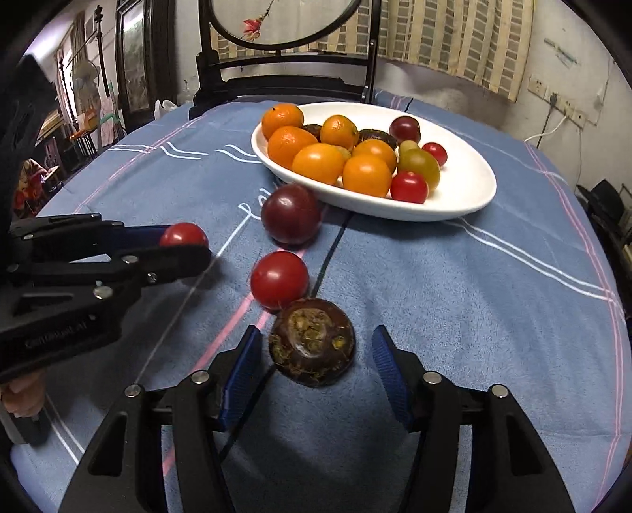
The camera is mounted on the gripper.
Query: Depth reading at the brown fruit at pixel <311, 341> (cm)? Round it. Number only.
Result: 10
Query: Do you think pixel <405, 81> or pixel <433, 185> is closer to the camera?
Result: pixel <433, 185>
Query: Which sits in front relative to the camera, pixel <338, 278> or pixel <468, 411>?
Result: pixel <468, 411>
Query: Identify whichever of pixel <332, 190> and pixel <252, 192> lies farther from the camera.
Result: pixel <252, 192>
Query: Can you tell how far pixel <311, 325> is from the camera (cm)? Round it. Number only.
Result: 11
